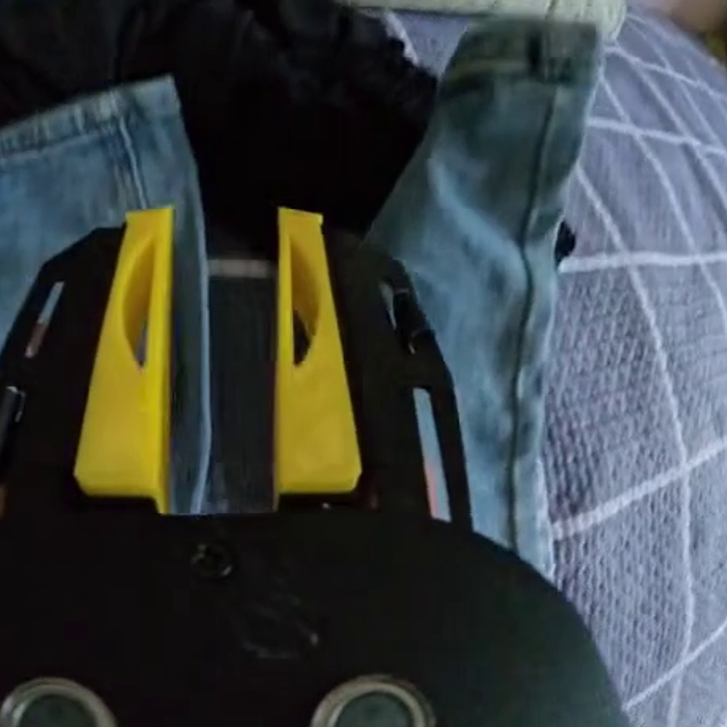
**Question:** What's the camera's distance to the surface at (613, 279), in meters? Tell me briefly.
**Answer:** The z-distance from the camera to the surface at (613, 279) is 0.375 m.

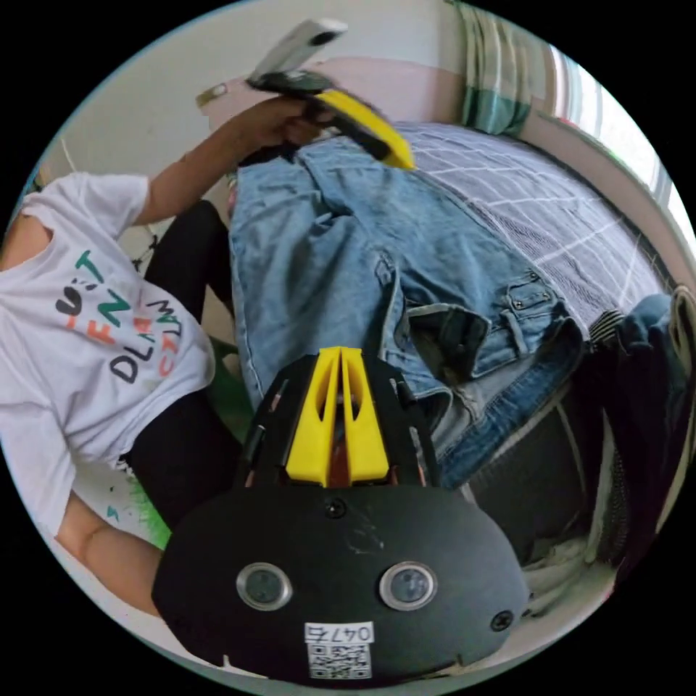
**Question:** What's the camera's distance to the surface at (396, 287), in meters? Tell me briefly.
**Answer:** The z-distance from the camera to the surface at (396, 287) is 0.224 m.

